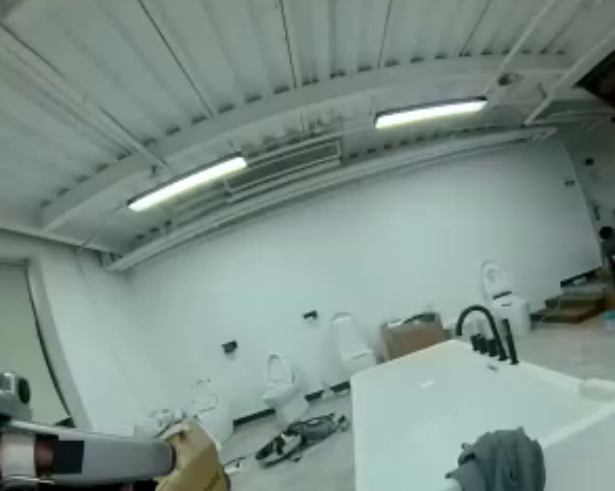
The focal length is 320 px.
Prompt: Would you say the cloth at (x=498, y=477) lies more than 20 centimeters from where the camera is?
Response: Yes

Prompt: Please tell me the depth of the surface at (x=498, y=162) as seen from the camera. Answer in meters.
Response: 4.113 meters

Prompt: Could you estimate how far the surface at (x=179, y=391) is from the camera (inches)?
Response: 151.1 inches

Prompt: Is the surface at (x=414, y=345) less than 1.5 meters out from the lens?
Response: No

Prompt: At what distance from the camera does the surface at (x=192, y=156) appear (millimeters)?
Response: 3230 millimeters

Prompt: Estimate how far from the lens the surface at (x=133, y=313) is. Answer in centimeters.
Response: 396.4 centimeters

